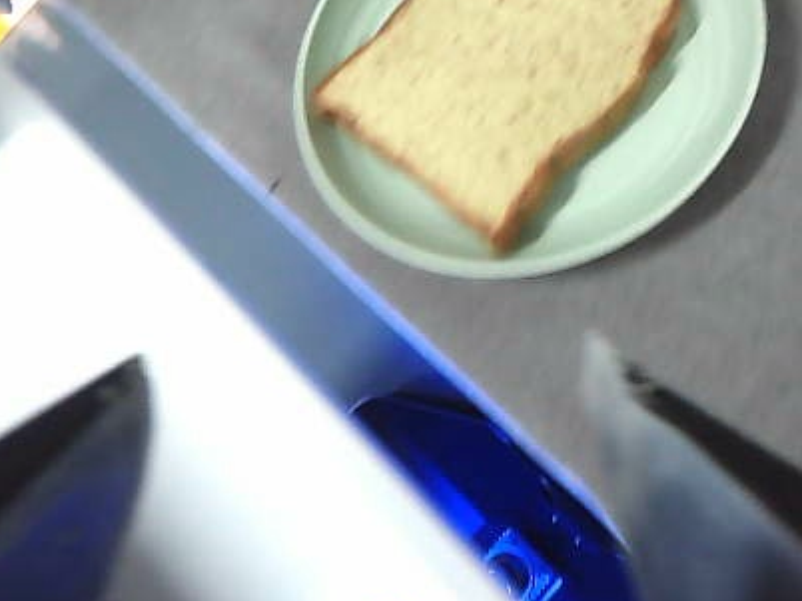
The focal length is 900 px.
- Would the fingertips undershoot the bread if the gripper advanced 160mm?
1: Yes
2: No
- 1
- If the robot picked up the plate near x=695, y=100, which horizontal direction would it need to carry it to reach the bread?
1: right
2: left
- 2
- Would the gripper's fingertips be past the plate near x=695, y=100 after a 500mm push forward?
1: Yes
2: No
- 1
